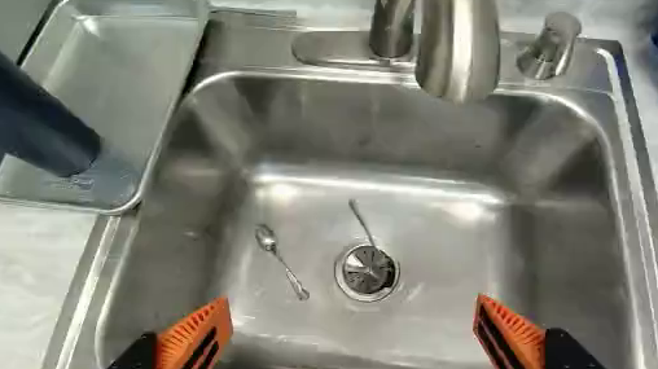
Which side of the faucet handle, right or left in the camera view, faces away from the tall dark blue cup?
right
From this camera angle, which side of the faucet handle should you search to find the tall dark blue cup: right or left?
left
